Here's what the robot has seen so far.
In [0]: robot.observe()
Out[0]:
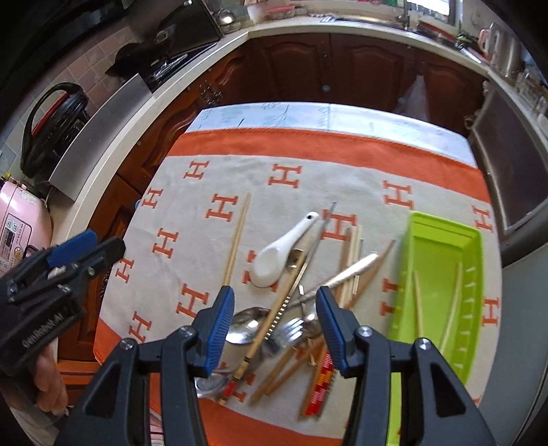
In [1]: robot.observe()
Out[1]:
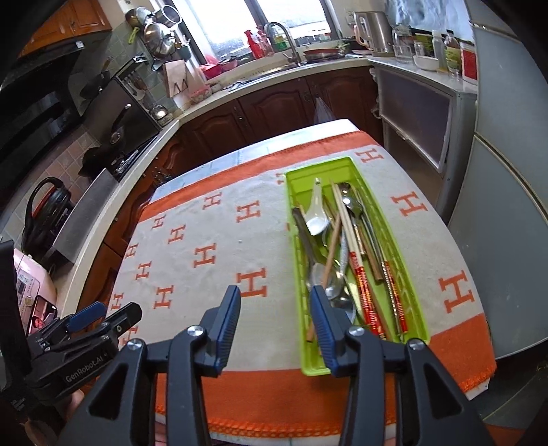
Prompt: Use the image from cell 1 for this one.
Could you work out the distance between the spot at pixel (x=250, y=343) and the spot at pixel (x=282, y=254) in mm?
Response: ~131 mm.

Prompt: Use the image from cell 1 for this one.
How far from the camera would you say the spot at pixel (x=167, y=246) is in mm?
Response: ~411 mm.

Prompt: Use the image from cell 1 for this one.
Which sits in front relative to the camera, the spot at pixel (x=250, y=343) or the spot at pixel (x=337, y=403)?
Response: The spot at pixel (x=337, y=403).

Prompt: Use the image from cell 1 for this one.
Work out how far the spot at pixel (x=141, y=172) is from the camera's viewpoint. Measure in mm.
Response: ~658 mm.

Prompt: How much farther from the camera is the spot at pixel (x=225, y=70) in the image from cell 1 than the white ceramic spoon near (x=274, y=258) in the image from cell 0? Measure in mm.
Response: 922 mm.

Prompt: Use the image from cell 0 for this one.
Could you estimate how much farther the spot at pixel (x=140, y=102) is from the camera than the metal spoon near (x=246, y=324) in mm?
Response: ~157 mm.

